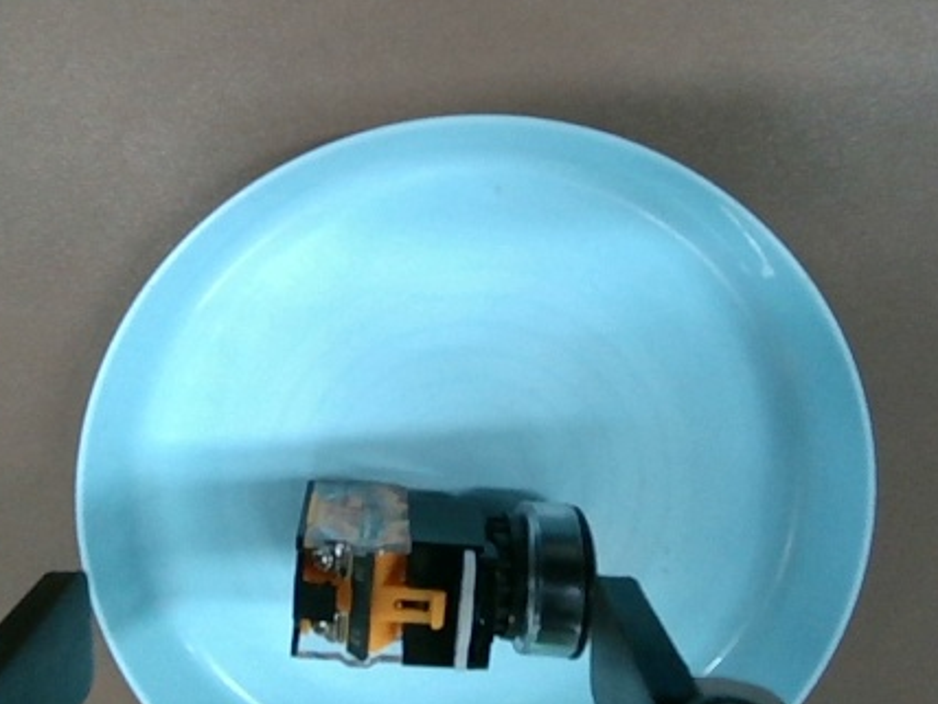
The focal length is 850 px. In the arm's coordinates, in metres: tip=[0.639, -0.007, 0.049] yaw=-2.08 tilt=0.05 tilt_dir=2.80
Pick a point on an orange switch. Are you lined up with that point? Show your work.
Orange switch: at (419, 582)
Where the gripper would land: (346, 578)
Offset right in the image: about 0.016 m
Offset up in the image: about -0.002 m
Image right, in the arm's axes = (cos(yaw), sin(yaw)) = (cos(-2.08), sin(-2.08)) = (-0.487, -0.873)
Image up, in the arm's axes = (-sin(yaw), cos(yaw)) = (0.873, -0.487)
Move = offset right * image right + offset up * image up = 0.016 * (-0.487, -0.873) + (-0.002) * (0.873, -0.487) = (-0.010, -0.013) m
New position = tip + move = (0.639, -0.007) + (-0.010, -0.013) = (0.629, -0.020) m
Distance to move = sqrt((-0.010)^2 + (-0.013)^2) = 0.016 m
Lined up (within 0.02 m)? 0.016 < 0.02, so yes
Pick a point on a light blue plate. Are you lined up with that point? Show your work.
Light blue plate: at (476, 292)
Where the gripper would land: (346, 578)
Offset right in the image: about 0.030 m
Offset up in the image: about 0.058 m
Image right, in the arm's axes = (cos(yaw), sin(yaw)) = (cos(-2.08), sin(-2.08)) = (-0.487, -0.873)
Image up, in the arm's axes = (-sin(yaw), cos(yaw)) = (0.873, -0.487)
Move = offset right * image right + offset up * image up = 0.030 * (-0.487, -0.873) + 0.058 * (0.873, -0.487) = (0.036, -0.054) m
New position = tip + move = (0.639, -0.007) + (0.036, -0.054) = (0.675, -0.061) m
Distance to move = sqrt(0.036^2 + (-0.054)^2) = 0.065 m
Lined up (within 0.02 m)? 0.065 >= 0.02, so no
